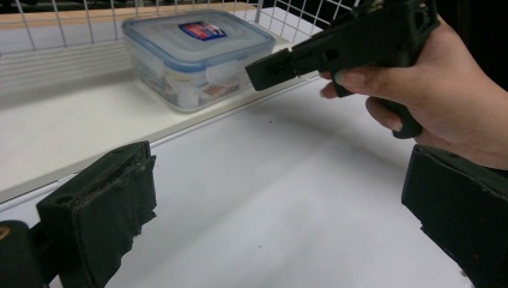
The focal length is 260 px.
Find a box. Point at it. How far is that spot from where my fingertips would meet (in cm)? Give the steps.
Where the fingertips would meet: at (276, 161), depth ~ 11.4 cm
Box: at (193, 49), depth ~ 21.1 cm
Forward = object depth - fingertip depth = 21.1 - 11.4 = 9.7 cm
Right of the fingertips ~ -5.9 cm
Down from the fingertips ~ -8.4 cm
Distance = sqrt(forward**2 + right**2 + down**2) = sqrt(9.7**2 + (-5.9)**2 + (-8.4)**2) = 14.1 cm
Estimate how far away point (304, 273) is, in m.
0.163
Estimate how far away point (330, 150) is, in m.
0.258
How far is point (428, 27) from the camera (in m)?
0.167
